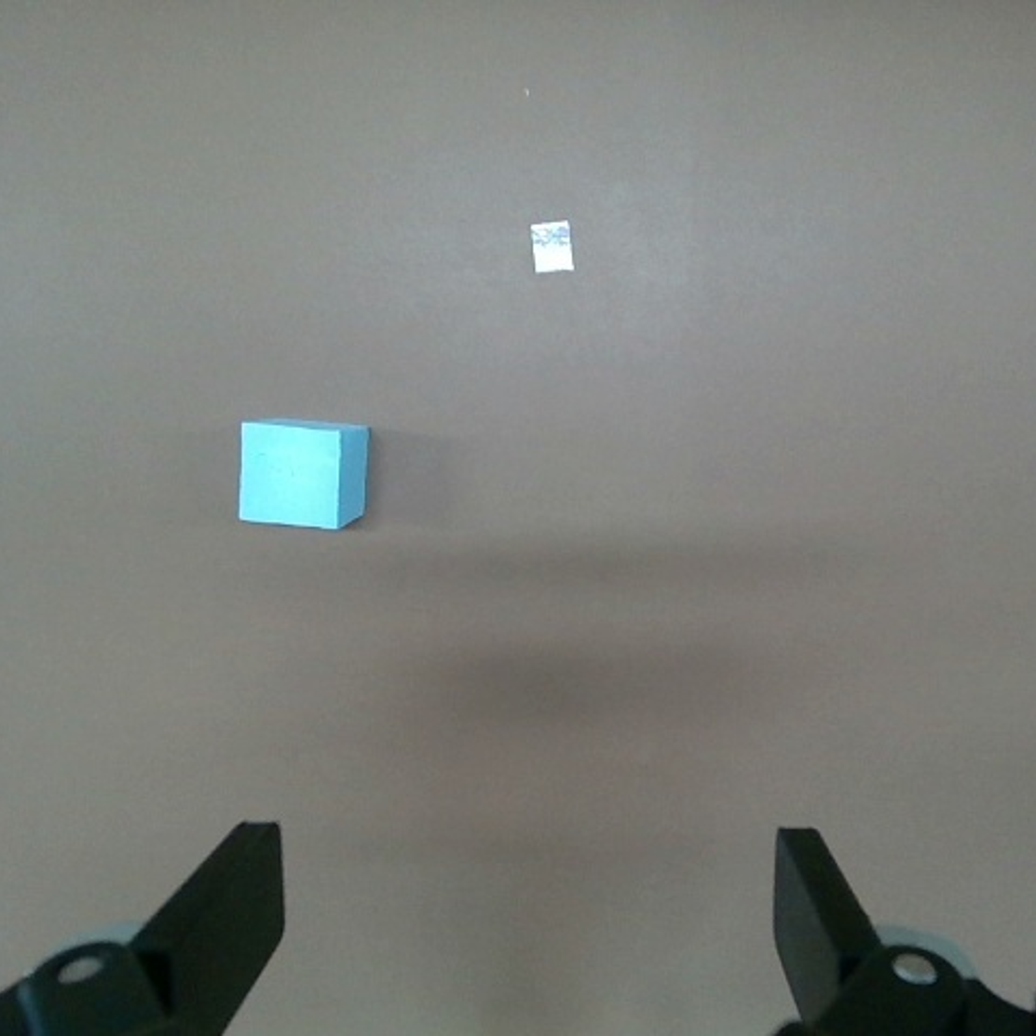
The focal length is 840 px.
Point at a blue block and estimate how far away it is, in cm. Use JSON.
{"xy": [303, 465], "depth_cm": 50.0}
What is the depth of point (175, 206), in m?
0.526
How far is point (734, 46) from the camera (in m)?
0.500
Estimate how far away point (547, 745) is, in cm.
58.5
